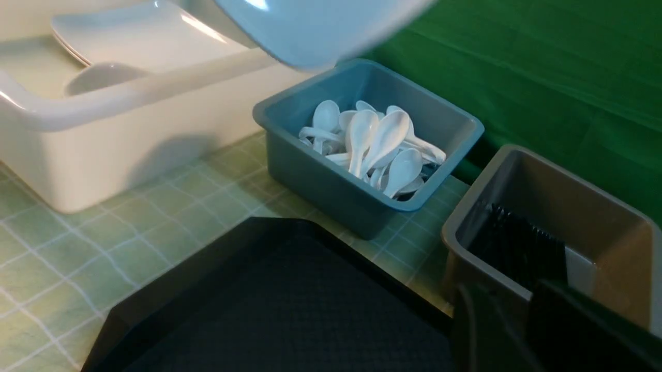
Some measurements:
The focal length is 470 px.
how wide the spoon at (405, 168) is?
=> Roughly 3.8 cm.
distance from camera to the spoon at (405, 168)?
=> The camera is 64.4 cm from the spoon at (405, 168).
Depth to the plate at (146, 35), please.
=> Maybe 77.6 cm.
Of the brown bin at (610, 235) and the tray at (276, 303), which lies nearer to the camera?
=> The tray.
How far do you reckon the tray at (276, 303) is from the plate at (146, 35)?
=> The distance is about 54.6 cm.
